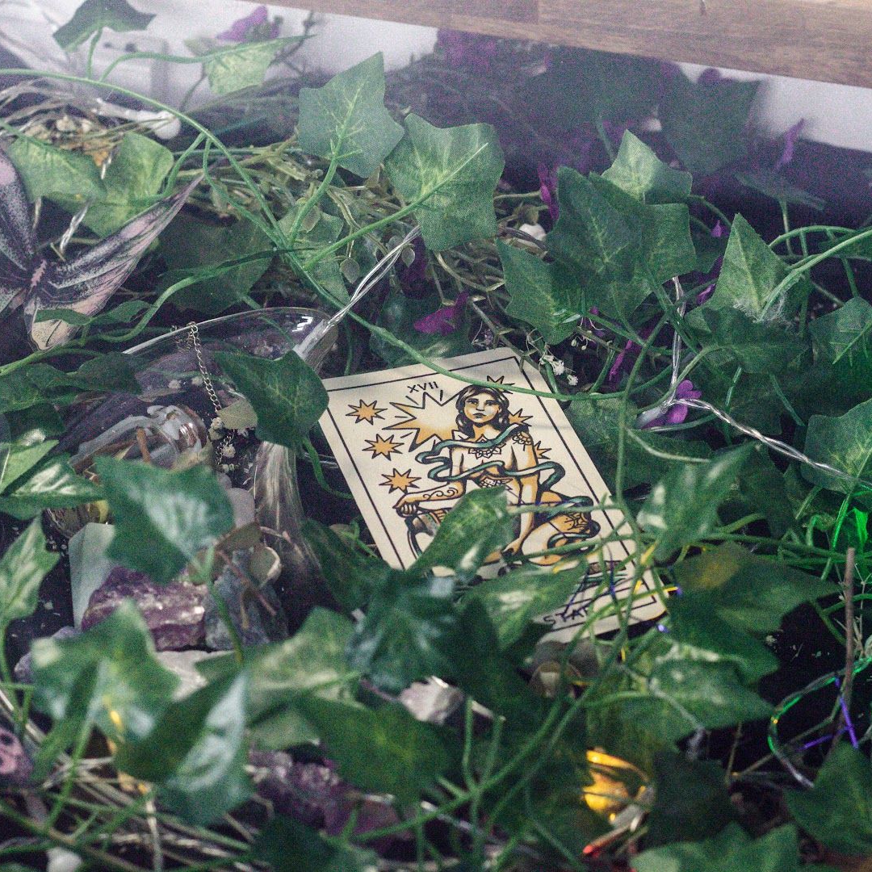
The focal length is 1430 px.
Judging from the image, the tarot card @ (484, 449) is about 147 mm long.
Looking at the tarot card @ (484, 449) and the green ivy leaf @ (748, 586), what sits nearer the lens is the green ivy leaf.
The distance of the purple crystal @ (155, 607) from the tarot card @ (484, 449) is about 139 mm.
